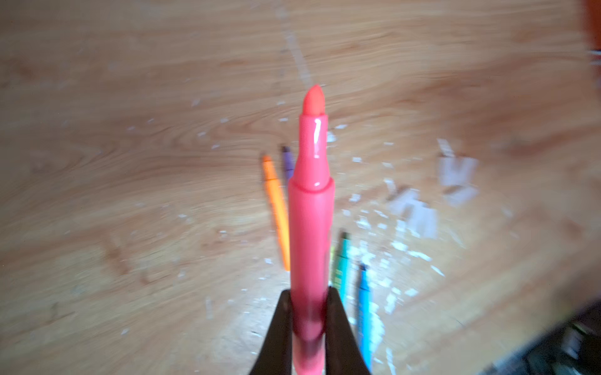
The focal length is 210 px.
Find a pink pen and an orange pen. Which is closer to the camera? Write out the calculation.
Pink pen: pixel (314, 293), depth ≈ 7.2 cm
Orange pen: pixel (272, 182), depth ≈ 22.6 cm
Comparison: 7.2 < 22.6
Answer: pink pen
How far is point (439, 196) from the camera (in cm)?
28.8
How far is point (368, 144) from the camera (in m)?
0.267
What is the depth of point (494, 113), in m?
0.322
